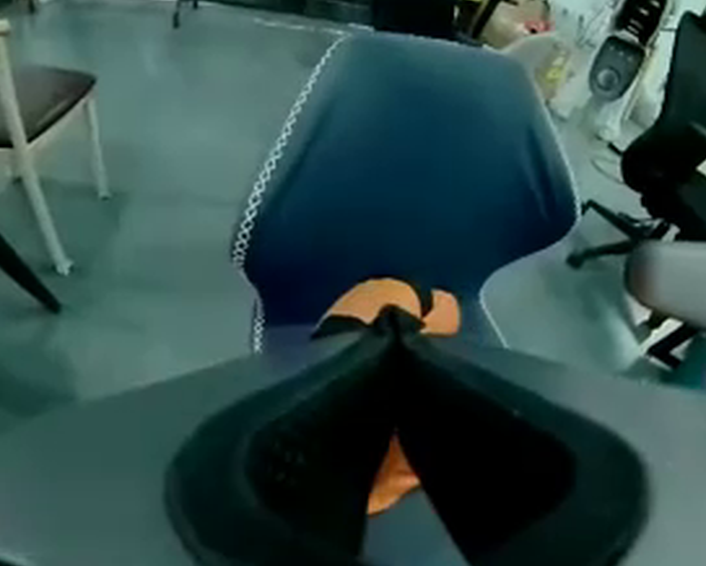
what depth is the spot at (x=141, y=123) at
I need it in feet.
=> The spot at (x=141, y=123) sits about 4.6 ft away.
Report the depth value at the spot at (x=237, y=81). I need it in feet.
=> That's 5.7 ft.
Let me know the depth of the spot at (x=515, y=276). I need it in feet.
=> Its depth is about 4.4 ft.
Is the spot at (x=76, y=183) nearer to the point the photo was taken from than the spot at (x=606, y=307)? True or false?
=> true
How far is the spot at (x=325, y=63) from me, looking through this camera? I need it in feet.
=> Around 1.1 ft.
